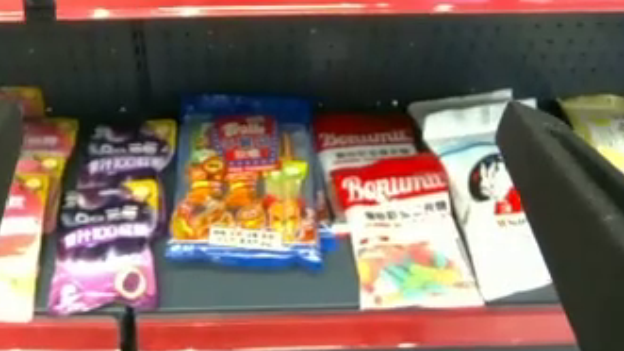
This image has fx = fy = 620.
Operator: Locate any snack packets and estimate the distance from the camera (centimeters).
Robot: column 238, row 176, 69.2 cm
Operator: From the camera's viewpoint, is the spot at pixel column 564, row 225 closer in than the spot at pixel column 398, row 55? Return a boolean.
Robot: true
